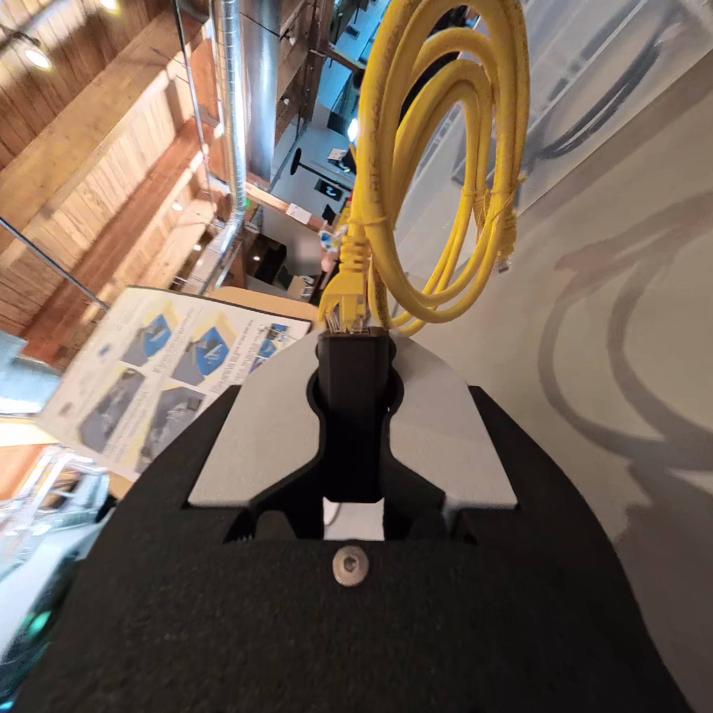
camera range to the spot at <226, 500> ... 6 cm
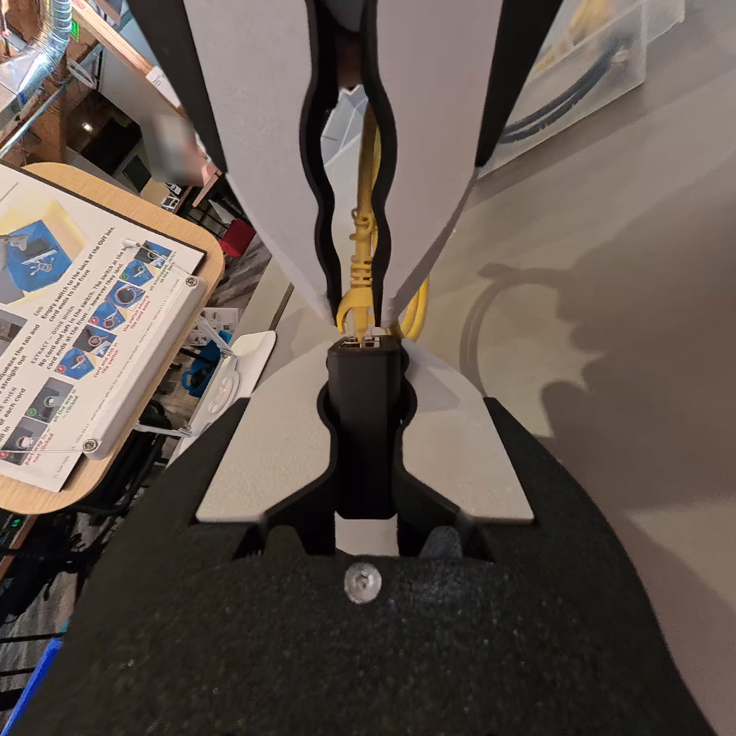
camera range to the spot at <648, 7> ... 19 cm
